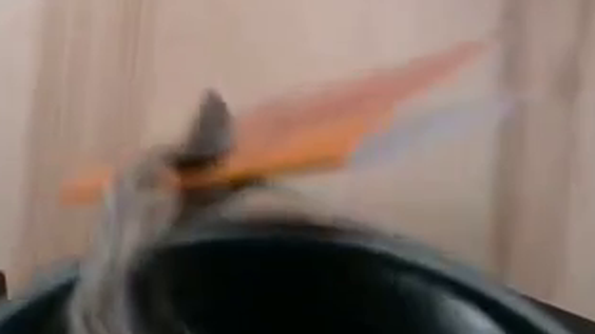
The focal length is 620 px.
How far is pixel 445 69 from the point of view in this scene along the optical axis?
142 mm

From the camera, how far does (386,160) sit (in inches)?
5.52

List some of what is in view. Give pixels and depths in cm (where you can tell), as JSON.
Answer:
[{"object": "round dark-rimmed shiny holder", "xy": [407, 333]}, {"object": "orange tag", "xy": [335, 135], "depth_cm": 13.9}]

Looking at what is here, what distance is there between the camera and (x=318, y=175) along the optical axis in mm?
138

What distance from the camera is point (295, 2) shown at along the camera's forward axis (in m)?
0.138

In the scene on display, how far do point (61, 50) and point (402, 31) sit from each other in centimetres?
7.5

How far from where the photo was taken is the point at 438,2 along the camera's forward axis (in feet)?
0.464

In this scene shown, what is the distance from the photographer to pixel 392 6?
140mm

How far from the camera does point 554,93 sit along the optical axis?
14.4 centimetres

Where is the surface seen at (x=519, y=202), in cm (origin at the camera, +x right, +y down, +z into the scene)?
(4.7, 0.8, 14.3)

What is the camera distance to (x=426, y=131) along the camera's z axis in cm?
14.1

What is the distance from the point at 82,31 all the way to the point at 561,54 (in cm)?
10.3

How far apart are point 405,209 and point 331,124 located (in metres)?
0.025

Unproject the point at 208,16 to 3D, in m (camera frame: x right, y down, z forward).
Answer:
(-0.020, -0.033, 0.136)

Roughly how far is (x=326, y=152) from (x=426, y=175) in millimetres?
22
